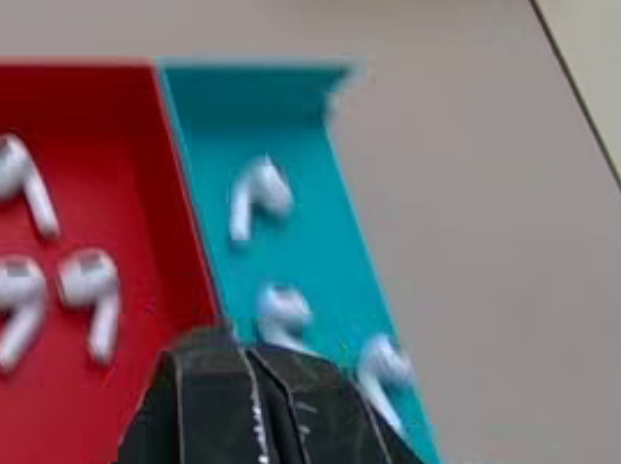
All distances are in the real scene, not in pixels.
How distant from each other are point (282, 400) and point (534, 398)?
0.837 ft

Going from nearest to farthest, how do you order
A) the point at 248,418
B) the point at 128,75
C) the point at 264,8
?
the point at 248,418 < the point at 128,75 < the point at 264,8

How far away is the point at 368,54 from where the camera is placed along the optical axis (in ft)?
1.20

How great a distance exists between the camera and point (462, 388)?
304 mm

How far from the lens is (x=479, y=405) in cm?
30.4

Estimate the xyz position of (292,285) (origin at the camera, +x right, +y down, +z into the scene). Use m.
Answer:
(-0.006, 0.017, 0.294)

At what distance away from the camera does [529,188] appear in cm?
36.7

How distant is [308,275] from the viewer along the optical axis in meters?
0.30

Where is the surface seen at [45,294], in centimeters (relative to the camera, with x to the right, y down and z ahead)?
(-7.5, 1.8, 25.2)

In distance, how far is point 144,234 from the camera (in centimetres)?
28.0

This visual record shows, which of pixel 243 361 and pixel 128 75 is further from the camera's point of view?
pixel 128 75

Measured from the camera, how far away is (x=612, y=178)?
1.278ft

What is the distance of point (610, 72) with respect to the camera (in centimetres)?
42.4

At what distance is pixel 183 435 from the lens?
68 millimetres

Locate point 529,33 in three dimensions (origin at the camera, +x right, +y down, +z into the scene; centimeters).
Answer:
(9.2, -8.4, 41.3)

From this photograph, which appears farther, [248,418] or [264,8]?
[264,8]

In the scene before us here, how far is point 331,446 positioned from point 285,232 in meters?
0.23

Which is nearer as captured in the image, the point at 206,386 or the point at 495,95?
the point at 206,386

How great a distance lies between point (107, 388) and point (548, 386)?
0.506ft

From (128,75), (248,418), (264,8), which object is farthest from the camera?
(264,8)

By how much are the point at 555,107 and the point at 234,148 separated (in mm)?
154

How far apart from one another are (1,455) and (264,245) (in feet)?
0.36

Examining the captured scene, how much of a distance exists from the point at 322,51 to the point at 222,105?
6.5 centimetres
